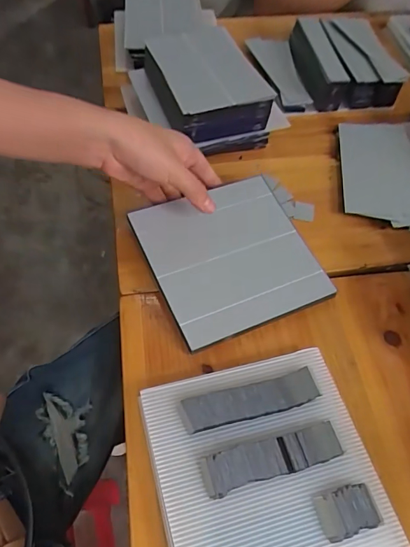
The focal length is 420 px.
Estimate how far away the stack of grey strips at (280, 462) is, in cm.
31.3
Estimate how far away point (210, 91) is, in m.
0.476
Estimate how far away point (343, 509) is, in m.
0.296
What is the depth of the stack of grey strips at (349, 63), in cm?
57.1
